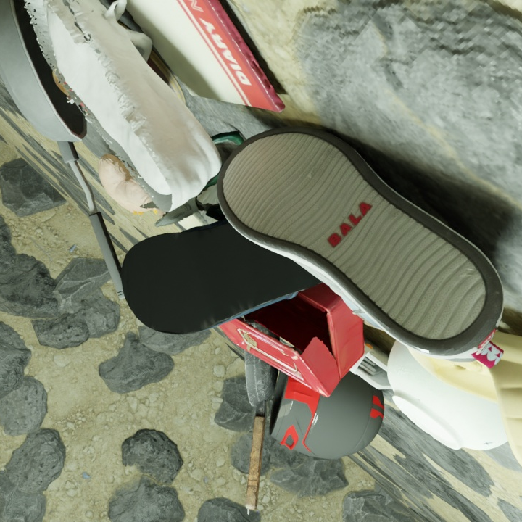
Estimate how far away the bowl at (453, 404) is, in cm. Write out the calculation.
Opposite edges: (386, 370), (505, 443)
True span parallel to the image plane ≈ 14.4 cm
Apparent span = √((505 - 386)² + (443 - 370)²) = 140 px
Focal length ≈ 670 px
Depth = focal length · true span / apparent span = 670 · 14.4 / 140 = 68.9 cm
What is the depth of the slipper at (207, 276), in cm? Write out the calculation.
Opposite edges: (135, 316), (295, 262)
True span parallel to the image plane ≈ 17.4 cm
Apparent span = √((295 - 135)² + (316 - 262)²) = 169 px
Depth = focal length · true span / apparent span = 670 · 17.4 / 169 = 69.0 cm
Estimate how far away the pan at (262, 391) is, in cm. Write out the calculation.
Opposite edges: (254, 323), (255, 510)
True span parallel to the image plane ≈ 28.4 cm
Apparent span = √((255 - 254)² + (510 - 323)²) = 187 px
Depth = focal length · true span / apparent span = 670 · 28.4 / 187 = 101.8 cm
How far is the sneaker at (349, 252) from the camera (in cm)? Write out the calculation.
Opposite edges: (237, 149), (496, 330)
True span parallel to the image plane ≈ 23.6 cm
Apparent span = √((496 - 237)² + (330 - 149)²) = 316 px
Depth = focal length · true span / apparent span = 670 · 23.6 / 316 = 50.0 cm
